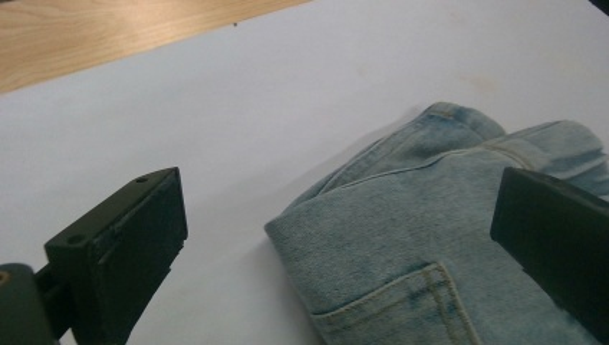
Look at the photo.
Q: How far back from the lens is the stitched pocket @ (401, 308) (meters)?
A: 0.117m
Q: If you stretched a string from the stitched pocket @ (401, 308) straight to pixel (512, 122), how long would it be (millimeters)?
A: 201mm
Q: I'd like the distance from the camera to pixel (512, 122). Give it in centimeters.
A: 24.4cm
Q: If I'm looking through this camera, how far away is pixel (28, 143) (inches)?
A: 6.5in
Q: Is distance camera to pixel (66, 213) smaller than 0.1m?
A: no
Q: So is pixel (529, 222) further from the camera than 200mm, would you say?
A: no
